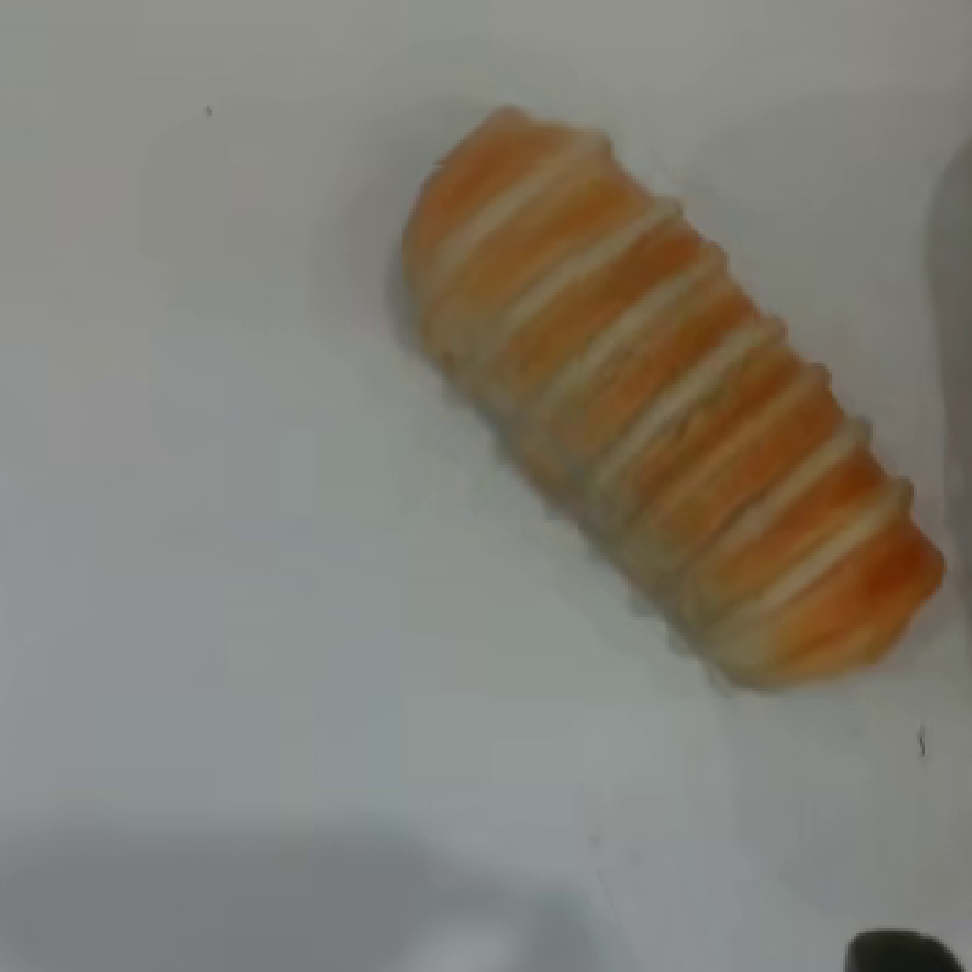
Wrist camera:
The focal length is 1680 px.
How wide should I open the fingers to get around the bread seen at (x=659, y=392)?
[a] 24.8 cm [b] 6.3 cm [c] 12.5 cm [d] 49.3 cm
[b] 6.3 cm
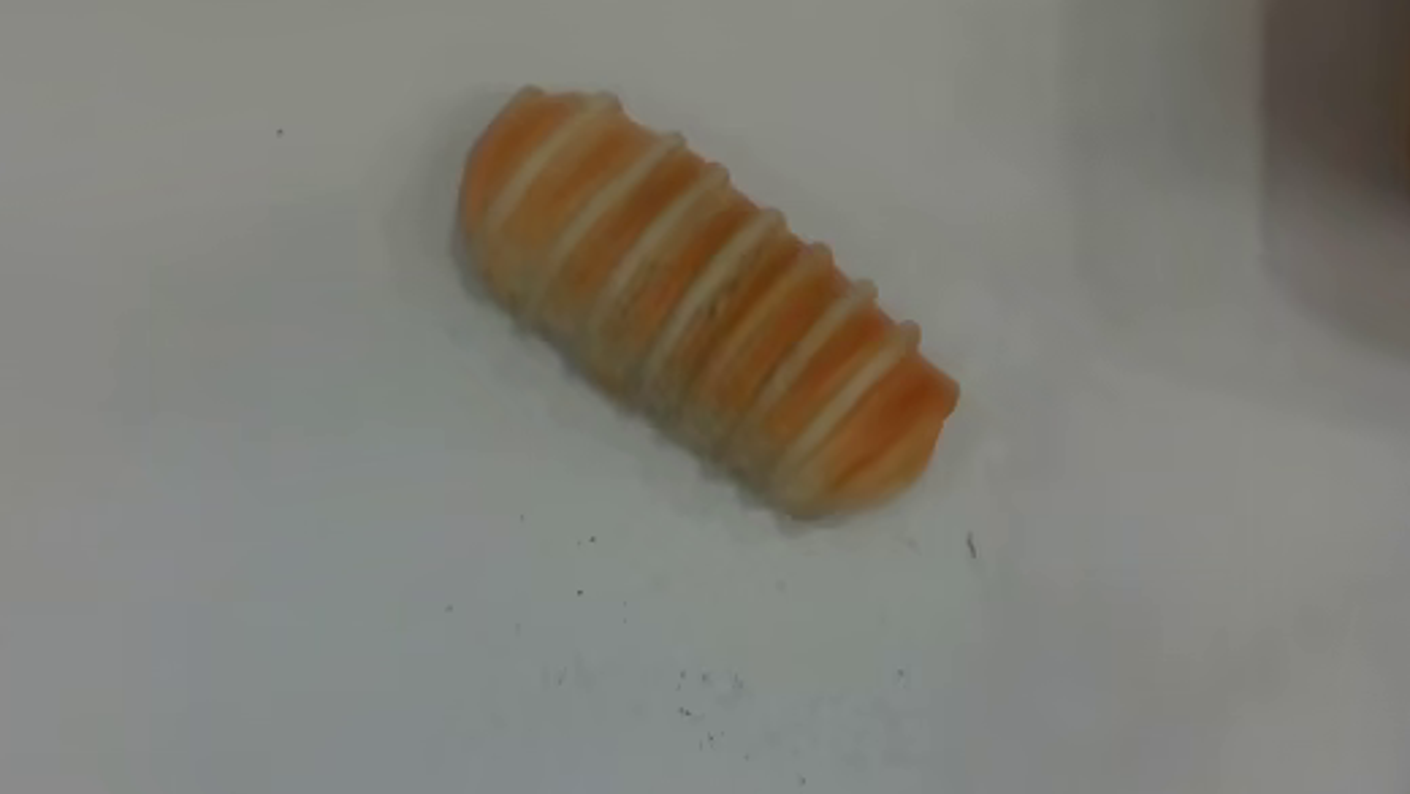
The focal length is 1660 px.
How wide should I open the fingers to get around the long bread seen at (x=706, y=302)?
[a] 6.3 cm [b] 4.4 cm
[a] 6.3 cm
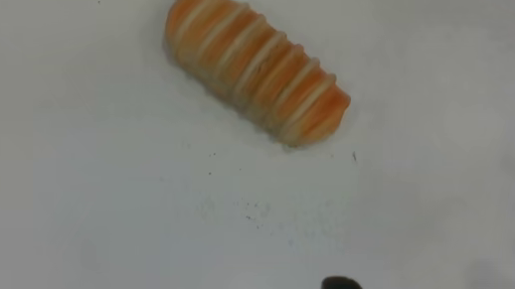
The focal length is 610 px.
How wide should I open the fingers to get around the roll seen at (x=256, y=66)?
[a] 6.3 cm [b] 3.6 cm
[a] 6.3 cm
